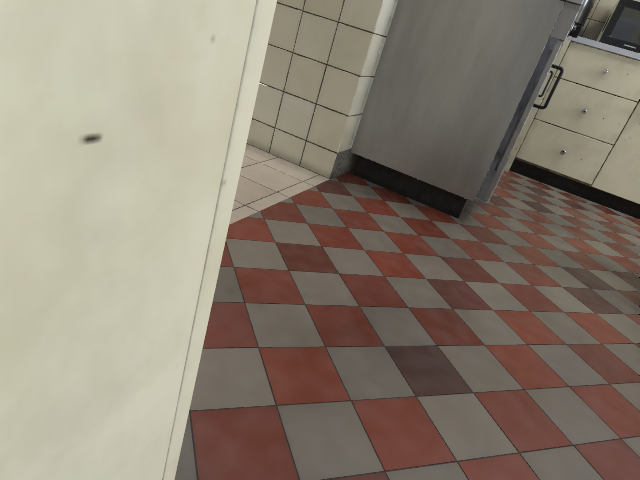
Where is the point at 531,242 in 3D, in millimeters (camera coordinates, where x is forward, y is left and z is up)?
(1919, -867, -10)

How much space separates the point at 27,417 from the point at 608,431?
3.582ft

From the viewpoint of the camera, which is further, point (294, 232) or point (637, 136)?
point (637, 136)

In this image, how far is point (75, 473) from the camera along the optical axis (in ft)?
0.905

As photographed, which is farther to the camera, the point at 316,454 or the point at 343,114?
the point at 343,114

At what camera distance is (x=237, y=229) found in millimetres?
1302

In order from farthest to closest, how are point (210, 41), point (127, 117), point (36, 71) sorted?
point (210, 41), point (127, 117), point (36, 71)

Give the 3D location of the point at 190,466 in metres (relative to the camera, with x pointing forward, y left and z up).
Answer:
(0.644, 0.178, -0.312)

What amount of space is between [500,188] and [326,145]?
122.8 centimetres

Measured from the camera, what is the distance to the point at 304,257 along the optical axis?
4.154 feet

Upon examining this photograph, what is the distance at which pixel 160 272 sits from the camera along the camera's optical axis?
10.48 inches

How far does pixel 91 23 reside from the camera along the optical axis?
16.3 cm

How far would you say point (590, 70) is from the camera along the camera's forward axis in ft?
8.984

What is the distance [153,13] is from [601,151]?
3.217m

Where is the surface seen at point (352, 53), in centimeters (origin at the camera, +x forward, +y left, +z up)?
(172.9, -12.0, 68.9)

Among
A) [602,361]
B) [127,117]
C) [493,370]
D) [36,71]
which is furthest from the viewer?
[602,361]

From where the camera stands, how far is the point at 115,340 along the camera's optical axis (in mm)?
255

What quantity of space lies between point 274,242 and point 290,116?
797mm

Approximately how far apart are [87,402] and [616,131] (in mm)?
3227

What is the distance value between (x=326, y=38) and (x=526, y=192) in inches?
62.18

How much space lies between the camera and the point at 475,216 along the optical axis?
79.57 inches

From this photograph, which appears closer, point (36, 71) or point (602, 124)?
point (36, 71)

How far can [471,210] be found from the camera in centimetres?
208.4
